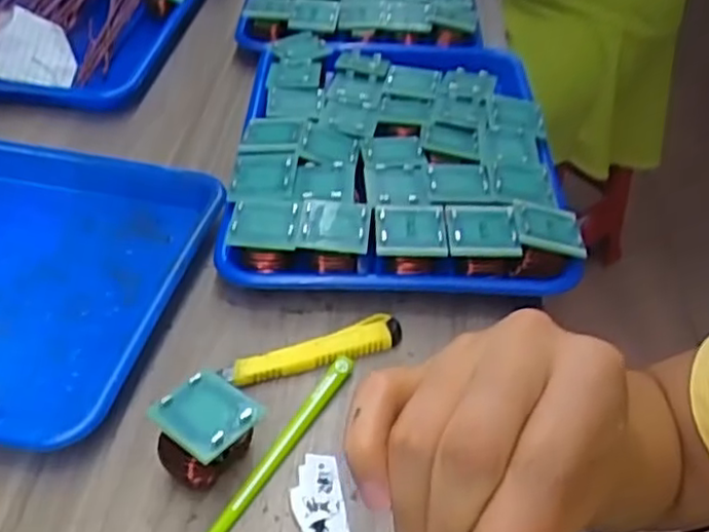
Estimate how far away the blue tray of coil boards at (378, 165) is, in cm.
59.0
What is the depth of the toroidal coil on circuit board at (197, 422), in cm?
38.5
